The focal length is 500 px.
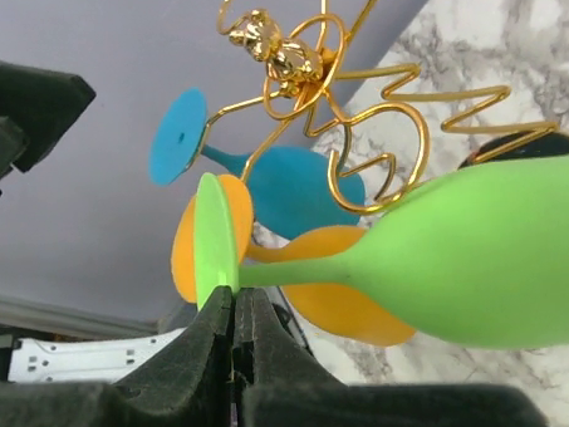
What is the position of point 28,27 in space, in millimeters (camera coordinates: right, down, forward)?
(-284, -207, 539)

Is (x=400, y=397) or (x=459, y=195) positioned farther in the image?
(x=459, y=195)

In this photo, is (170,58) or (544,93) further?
(170,58)

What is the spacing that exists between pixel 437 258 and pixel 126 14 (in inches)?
20.44

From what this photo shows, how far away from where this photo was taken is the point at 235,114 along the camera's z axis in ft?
2.288

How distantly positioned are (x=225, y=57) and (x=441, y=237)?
0.525m

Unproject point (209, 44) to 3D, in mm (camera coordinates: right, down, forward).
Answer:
(-95, -212, 625)

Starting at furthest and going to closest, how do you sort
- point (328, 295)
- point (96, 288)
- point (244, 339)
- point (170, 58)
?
1. point (96, 288)
2. point (170, 58)
3. point (328, 295)
4. point (244, 339)

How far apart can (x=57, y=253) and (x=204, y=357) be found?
0.720 m

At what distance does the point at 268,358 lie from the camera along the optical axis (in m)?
0.089

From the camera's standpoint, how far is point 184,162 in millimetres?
338

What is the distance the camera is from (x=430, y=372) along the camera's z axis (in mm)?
486

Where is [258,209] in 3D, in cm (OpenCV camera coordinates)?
(-2.2, -0.3, 40.3)

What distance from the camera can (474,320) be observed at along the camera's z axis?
180mm

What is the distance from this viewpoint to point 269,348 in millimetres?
94

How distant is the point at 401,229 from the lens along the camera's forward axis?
7.33 inches

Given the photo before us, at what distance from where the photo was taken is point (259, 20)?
26.8 cm

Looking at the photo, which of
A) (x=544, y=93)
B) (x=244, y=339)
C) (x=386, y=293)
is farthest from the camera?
(x=544, y=93)

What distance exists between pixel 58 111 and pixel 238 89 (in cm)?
46.1

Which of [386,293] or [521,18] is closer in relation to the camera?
[386,293]

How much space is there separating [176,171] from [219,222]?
0.188 meters

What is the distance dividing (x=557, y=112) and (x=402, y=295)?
390 millimetres

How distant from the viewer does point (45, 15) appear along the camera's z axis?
53.9 cm
